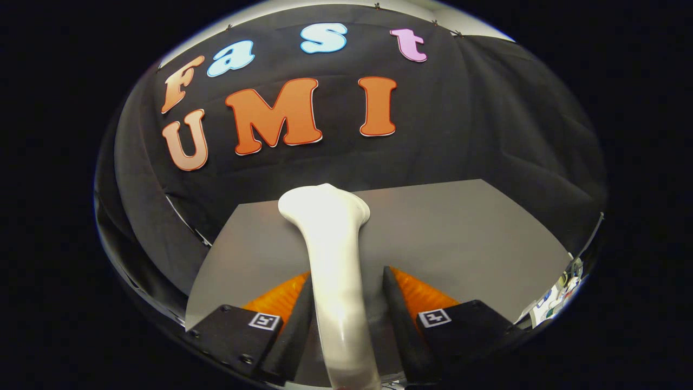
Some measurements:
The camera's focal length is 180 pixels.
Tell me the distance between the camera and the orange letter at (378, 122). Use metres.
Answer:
~0.682 m.
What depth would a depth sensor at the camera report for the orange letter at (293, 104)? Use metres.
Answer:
~0.557 m.
